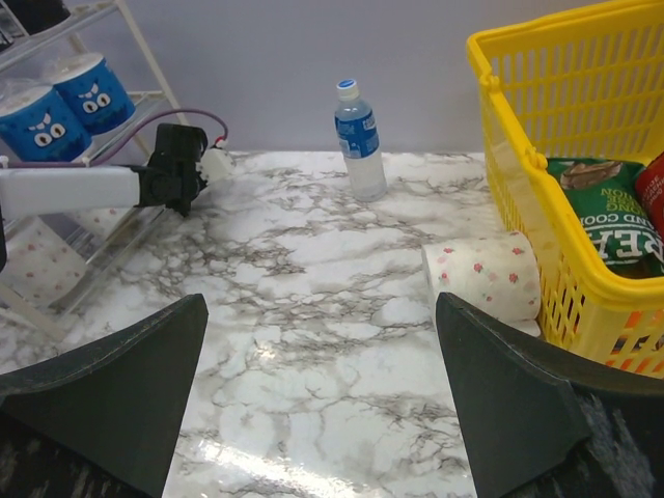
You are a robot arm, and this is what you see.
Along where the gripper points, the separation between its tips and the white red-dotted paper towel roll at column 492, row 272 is 0.189 m.
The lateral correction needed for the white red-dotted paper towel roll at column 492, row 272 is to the right.
